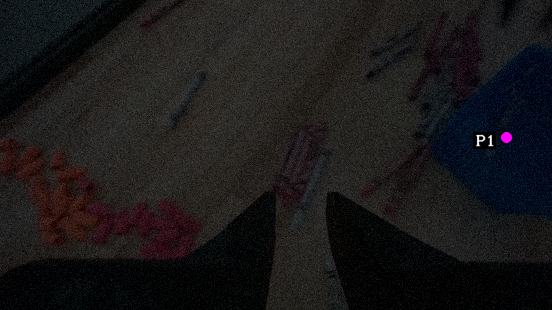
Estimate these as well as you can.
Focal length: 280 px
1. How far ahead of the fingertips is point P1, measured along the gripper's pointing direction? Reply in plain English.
Depth-wise, along the approach, point P1 lies in front of the fingers by 7.7 inches.
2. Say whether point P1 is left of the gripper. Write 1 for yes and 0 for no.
0
